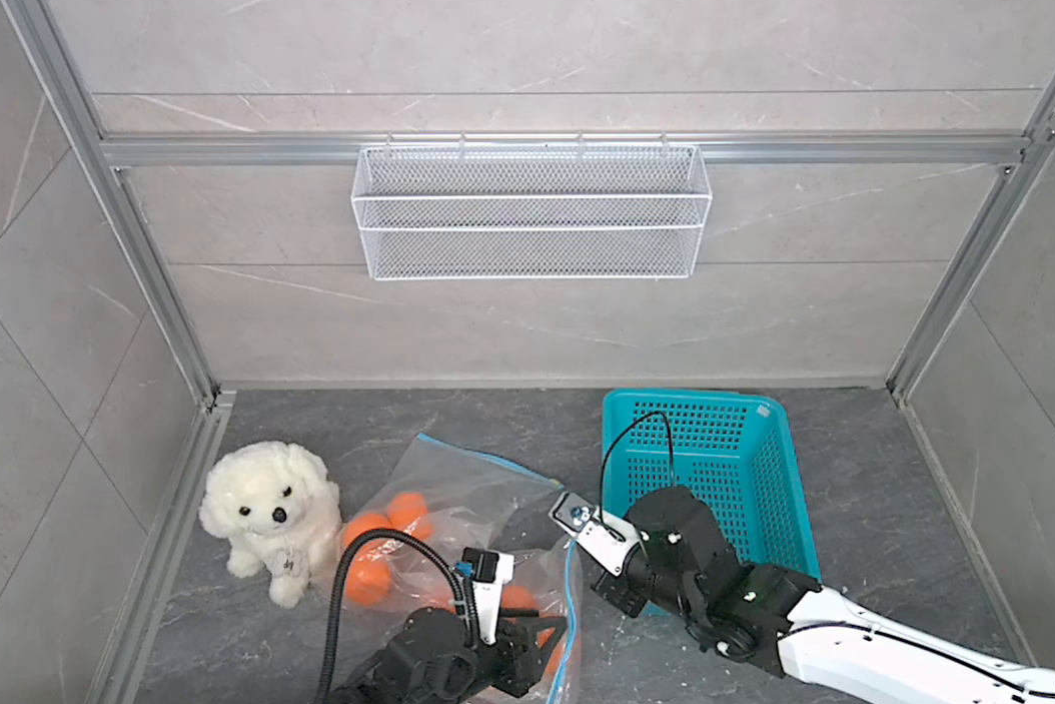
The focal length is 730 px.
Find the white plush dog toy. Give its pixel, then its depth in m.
(276, 505), 0.861 m
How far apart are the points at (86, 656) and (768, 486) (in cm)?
94.8
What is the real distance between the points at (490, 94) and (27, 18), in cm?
51.6
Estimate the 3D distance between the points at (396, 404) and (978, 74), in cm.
91.0
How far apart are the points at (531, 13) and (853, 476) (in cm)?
78.6
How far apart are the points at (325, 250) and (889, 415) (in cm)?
93.1
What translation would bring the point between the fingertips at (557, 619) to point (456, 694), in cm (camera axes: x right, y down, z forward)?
-10.2, 4.5, -11.6
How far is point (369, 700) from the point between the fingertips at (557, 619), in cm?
23.7
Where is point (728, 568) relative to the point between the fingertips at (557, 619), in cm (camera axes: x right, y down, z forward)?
13.8, -8.7, -18.1
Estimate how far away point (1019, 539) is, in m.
0.990
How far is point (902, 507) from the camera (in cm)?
108.0
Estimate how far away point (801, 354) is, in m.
1.219
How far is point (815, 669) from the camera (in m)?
0.553
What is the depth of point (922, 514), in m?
1.072
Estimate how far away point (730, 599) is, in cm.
60.8
